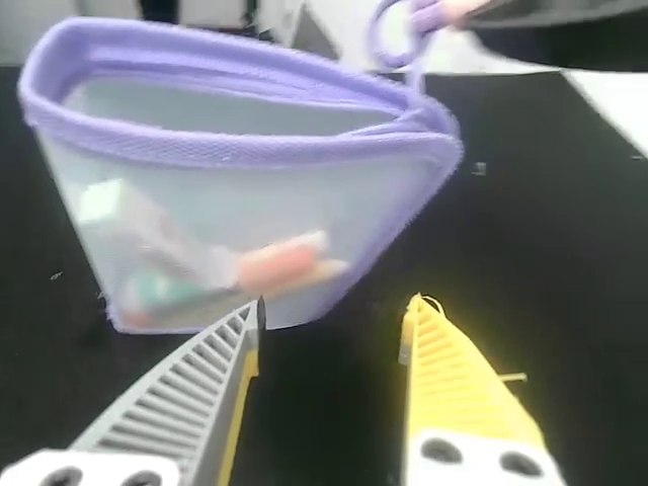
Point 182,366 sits 9.9 cm from the camera.
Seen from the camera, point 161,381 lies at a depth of 9.6 cm.
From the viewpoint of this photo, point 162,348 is 29.4 cm away.
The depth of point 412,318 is 12.6 cm.
